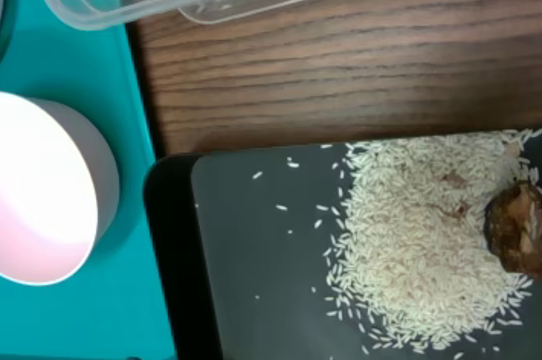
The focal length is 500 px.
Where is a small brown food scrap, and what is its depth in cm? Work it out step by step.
Location: (518, 229)
Edges: (519, 182), (519, 272)
Size in the image = 272 − 182 = 90 px
True size ≈ 4.2 cm
Distance = focal length × true size ÷ size in the image = 500 × 4.2 ÷ 90 = 23.3 cm
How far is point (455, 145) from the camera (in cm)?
24.3
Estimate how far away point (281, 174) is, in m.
0.283
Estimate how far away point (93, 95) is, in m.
0.310
